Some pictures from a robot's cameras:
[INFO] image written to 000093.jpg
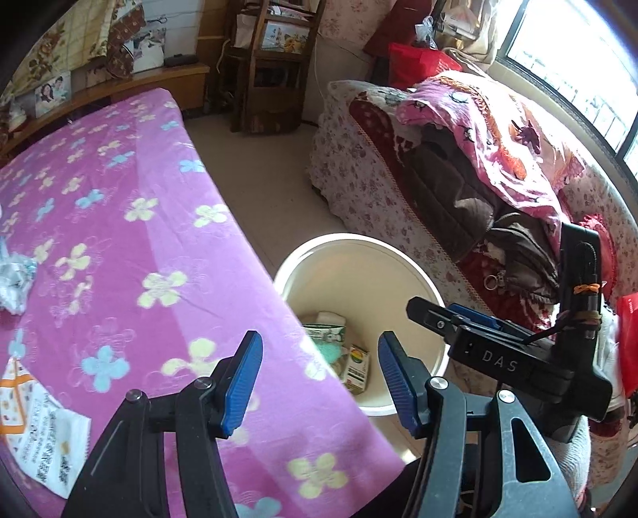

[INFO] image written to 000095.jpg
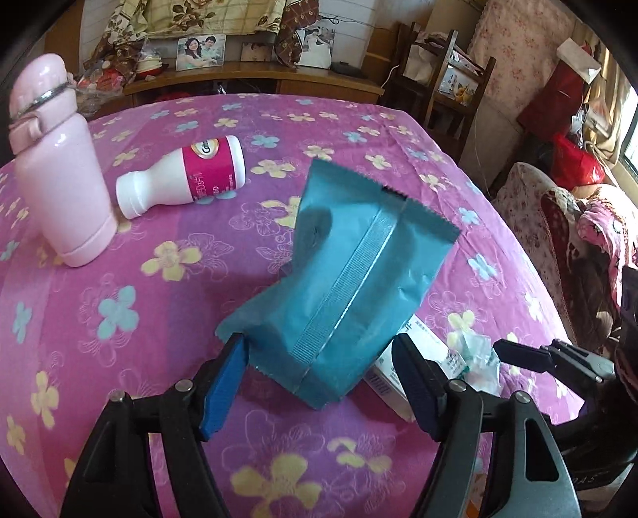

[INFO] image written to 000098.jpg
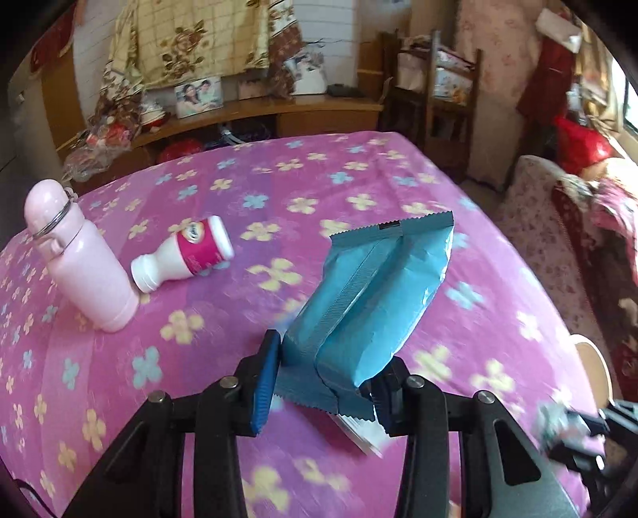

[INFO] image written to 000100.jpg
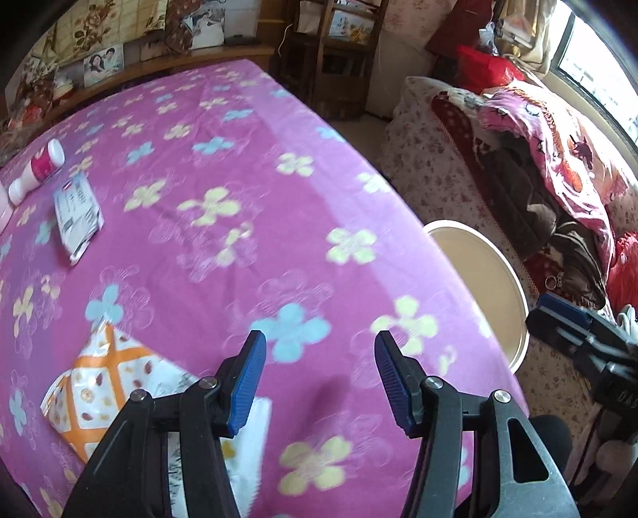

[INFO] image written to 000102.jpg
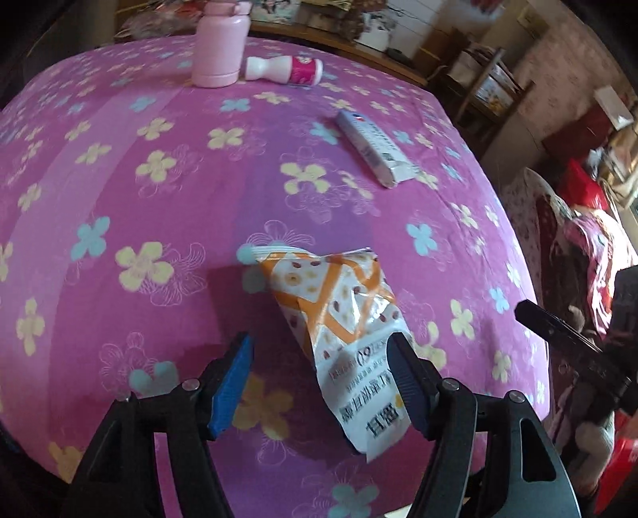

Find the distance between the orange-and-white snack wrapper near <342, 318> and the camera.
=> ~127 millimetres
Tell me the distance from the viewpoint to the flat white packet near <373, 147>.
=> ~229 millimetres
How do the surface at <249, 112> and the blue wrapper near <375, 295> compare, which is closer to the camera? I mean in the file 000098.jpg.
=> the blue wrapper near <375, 295>
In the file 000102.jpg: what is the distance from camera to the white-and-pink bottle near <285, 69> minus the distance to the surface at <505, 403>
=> ~190 millimetres
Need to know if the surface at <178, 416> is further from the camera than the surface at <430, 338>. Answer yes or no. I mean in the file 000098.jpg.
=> no
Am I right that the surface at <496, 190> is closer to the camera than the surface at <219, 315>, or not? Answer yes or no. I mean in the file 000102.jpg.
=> no
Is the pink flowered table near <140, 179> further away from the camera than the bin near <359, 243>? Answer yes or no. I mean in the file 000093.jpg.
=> no
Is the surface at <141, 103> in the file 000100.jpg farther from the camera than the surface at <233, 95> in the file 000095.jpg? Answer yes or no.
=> no
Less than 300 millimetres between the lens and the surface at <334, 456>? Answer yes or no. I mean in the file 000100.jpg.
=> yes
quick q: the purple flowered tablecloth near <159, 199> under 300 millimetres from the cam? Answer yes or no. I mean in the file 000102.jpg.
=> yes
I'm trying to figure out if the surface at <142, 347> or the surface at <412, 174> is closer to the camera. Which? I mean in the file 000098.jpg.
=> the surface at <142, 347>
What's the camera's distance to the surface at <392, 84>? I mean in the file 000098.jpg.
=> ~1095 millimetres
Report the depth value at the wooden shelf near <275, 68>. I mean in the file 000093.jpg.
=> ~984 millimetres
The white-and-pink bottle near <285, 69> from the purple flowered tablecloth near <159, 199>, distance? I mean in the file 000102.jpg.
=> ~261 millimetres
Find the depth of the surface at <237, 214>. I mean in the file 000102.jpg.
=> ~164 millimetres
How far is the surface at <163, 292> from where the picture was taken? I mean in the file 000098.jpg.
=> ~221 millimetres
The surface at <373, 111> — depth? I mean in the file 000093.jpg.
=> ~544 millimetres
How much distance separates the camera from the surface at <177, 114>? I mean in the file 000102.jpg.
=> ~192 millimetres
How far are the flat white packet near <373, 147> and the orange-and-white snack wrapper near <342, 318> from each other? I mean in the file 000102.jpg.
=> ~193 millimetres
